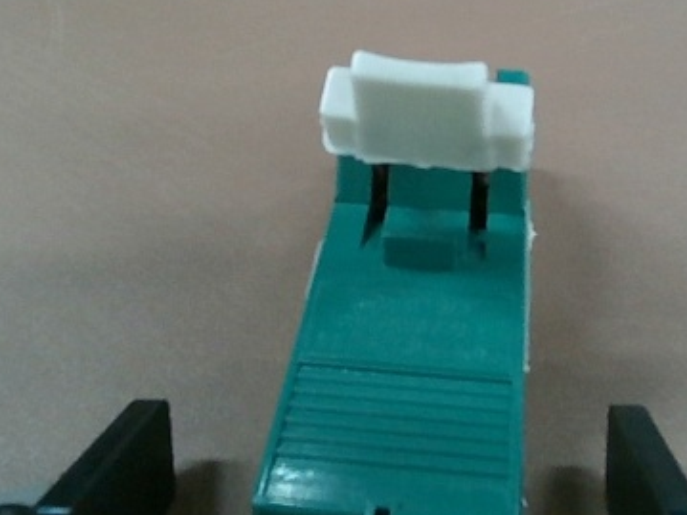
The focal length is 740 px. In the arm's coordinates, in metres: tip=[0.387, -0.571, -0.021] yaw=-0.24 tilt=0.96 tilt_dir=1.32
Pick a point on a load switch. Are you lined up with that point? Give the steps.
Load switch: at (400, 427)
Spot straight below the gripper: (388, 447)
Offset right in the image ≈ 0.004 m
Offset up in the image ≈ -0.017 m, after correcting for the viewing angle (in raw pixels, the point is above the landing spot)
Image right, in the arm's axes = (cos(yaw), sin(yaw)) = (cos(-0.24), sin(-0.24)) = (0.971, -0.238)
Image up, in the arm's axes = (-sin(yaw), cos(yaw)) = (0.238, 0.971)
Move = offset right × image right + offset up × image up = 0.004 × (0.971, -0.238) + (-0.017) × (0.238, 0.971) = (0.000, -0.017) m
New position = tip + move = (0.387, -0.571) + (0.000, -0.017) = (0.387, -0.588) m
Distance to move = √(0.000² + (-0.017)²) = 0.017 m
Lined up (within 0.02 m)? 0.017 < 0.02, so yes
